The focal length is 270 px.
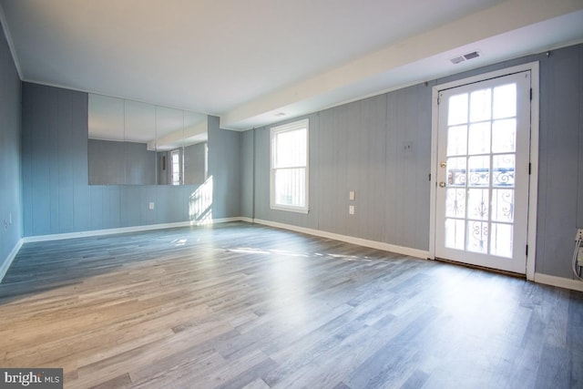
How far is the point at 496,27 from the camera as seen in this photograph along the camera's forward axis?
2387mm

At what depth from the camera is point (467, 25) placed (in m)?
2.53

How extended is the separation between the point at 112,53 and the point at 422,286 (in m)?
4.30

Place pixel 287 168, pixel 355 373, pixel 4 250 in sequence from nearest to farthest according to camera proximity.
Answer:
1. pixel 355 373
2. pixel 4 250
3. pixel 287 168

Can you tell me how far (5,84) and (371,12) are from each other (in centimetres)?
377

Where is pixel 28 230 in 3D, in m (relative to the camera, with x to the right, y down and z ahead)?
(-4.07, 0.56, 4.23)

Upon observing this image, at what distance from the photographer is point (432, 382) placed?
1341mm

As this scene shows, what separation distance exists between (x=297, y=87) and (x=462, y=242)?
3182 mm

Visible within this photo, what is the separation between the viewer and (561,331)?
5.95ft

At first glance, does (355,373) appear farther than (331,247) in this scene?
No

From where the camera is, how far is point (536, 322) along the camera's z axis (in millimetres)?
1915

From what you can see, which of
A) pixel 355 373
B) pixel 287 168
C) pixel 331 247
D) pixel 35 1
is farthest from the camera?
pixel 287 168

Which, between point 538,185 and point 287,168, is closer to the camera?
point 538,185

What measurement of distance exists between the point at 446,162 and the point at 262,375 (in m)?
3.16

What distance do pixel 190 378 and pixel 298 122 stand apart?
15.5ft

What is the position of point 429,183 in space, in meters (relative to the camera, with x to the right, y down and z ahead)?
(1.78, -0.14, 3.52)

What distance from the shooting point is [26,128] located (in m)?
4.18

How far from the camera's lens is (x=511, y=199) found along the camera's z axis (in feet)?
9.54

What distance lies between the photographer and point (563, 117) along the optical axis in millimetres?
2590

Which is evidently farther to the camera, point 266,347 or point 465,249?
point 465,249

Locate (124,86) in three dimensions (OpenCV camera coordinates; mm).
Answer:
(-2685, -1741, 4379)

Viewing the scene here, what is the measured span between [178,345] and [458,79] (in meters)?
3.86

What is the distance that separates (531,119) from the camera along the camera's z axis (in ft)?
9.03
